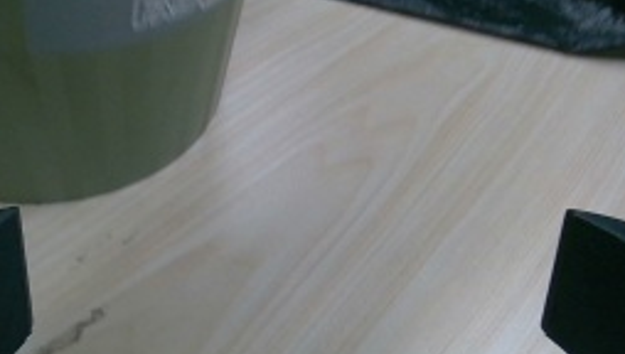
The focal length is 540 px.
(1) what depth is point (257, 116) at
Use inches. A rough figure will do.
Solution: 10in
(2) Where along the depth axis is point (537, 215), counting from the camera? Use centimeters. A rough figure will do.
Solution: 26cm
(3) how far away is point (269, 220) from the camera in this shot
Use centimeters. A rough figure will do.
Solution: 22cm
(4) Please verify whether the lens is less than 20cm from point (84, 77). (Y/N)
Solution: Y
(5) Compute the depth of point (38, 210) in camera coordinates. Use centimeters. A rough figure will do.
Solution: 20cm
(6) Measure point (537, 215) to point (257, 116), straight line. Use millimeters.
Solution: 138mm
